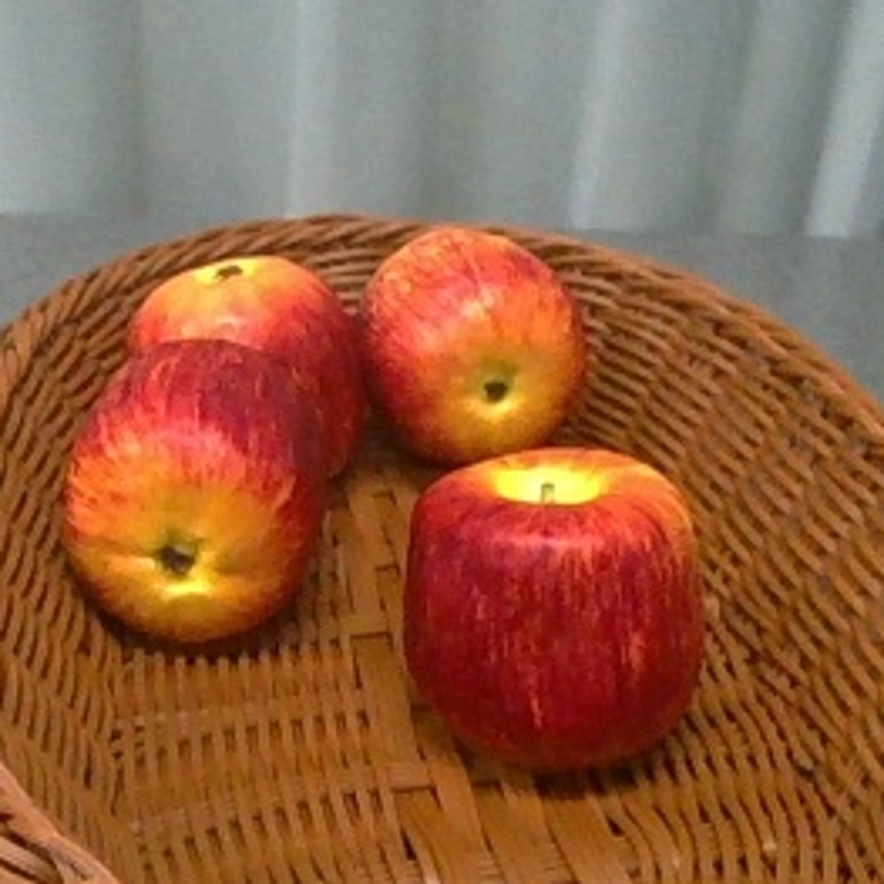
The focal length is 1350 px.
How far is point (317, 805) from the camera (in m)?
0.292
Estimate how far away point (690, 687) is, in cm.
28.6
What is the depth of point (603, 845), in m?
0.281
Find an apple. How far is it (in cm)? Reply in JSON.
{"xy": [552, 610], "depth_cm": 26.8}
